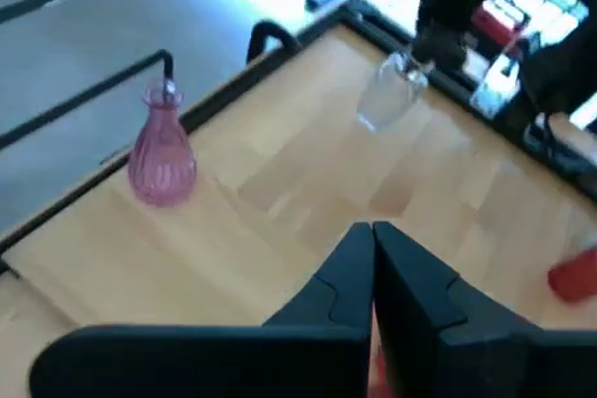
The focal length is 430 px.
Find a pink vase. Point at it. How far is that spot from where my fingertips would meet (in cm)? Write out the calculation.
Where the fingertips would meet: at (368, 239), depth ≈ 11.0 cm
Pink vase: at (161, 161), depth ≈ 42.1 cm
Forward = object depth - fingertip depth = 42.1 - 11.0 = 31.1 cm
Right of the fingertips ≈ -17.5 cm
Down from the fingertips ≈ -2.1 cm
Distance = sqrt(forward^2 + right^2 + down^2) = sqrt(31.1^2 + (-17.5)^2 + (-2.1)^2) = 35.7 cm
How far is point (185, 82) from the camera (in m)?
1.679
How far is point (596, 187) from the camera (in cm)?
73.3
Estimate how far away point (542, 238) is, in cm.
65.5
